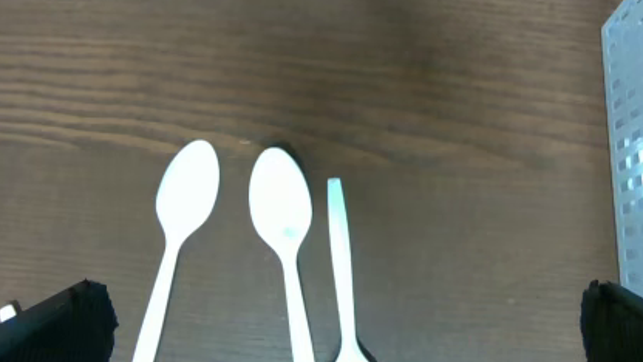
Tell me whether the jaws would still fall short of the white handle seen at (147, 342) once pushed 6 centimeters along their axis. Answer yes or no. Yes
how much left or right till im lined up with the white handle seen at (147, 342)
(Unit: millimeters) left by 116
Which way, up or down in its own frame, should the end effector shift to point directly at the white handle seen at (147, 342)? down
